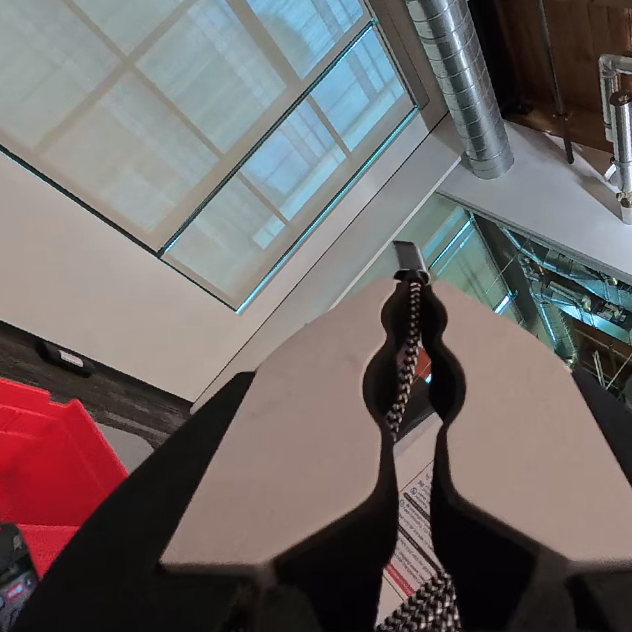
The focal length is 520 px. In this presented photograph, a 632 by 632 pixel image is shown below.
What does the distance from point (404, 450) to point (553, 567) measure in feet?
1.680

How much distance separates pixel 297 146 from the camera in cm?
353.3

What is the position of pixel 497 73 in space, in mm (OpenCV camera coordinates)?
(1361, -1769, 3575)

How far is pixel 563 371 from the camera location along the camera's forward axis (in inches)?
3.45

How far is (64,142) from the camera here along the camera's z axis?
9.345 feet

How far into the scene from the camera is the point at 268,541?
0.226 ft

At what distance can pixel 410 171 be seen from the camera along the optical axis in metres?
3.859

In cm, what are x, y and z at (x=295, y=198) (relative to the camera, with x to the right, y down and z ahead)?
(-8.8, -81.3, 370.8)

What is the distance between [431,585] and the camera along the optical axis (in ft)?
1.000

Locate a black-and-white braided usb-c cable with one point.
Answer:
(405, 355)

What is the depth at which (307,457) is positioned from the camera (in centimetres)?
8.0

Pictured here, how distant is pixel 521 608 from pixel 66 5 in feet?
10.173

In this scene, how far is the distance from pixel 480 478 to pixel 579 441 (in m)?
0.018

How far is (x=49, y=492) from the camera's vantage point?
598 millimetres
